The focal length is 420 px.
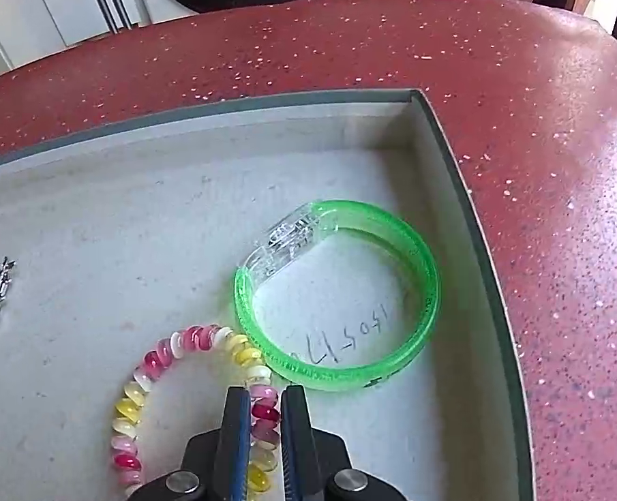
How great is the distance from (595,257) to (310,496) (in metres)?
0.175

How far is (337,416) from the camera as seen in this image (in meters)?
0.132

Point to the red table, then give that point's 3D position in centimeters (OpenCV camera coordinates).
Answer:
(614, 239), at (15.6, -1.0, 17.2)

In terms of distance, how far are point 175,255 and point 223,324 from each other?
0.041 metres

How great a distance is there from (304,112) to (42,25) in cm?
109.1

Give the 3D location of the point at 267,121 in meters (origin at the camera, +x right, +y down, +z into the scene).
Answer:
(-0.018, -0.061, 0.190)

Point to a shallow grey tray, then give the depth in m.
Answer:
(464,212), 0.143 m

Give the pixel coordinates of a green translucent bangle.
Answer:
[341, 294]

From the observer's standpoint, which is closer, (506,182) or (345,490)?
(345,490)

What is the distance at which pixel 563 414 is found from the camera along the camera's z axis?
13.0 centimetres

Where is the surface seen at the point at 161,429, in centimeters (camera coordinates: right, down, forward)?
(-5.1, 6.3, 13.2)

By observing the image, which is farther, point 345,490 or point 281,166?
point 281,166

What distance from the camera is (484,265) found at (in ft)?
0.422

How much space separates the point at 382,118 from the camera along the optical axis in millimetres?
190

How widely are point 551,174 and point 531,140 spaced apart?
0.086ft

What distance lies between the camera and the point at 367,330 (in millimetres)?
150

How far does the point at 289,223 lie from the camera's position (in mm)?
166

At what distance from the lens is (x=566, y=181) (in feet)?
0.635

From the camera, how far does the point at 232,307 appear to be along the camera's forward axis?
0.158 metres

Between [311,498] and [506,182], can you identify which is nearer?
[311,498]
